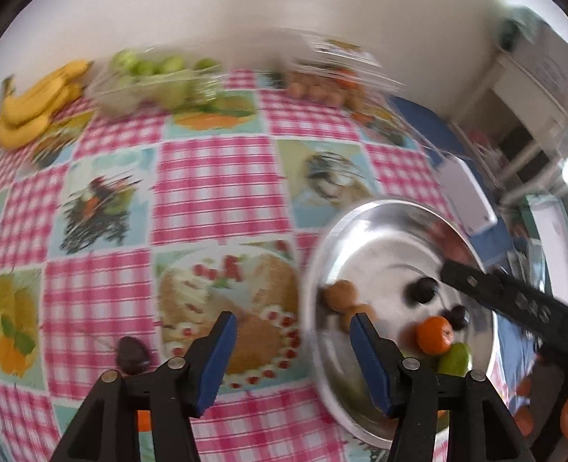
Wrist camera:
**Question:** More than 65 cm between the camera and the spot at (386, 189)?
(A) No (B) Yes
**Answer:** A

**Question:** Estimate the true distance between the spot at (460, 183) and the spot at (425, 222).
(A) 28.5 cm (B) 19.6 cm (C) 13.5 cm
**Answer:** C

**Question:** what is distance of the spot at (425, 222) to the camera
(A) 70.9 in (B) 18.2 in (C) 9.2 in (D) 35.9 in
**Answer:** C

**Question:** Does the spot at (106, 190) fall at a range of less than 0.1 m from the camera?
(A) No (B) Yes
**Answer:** A

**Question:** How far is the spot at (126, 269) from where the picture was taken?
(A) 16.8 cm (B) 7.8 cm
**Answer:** A

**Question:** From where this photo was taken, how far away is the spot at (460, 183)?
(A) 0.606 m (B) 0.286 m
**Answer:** B

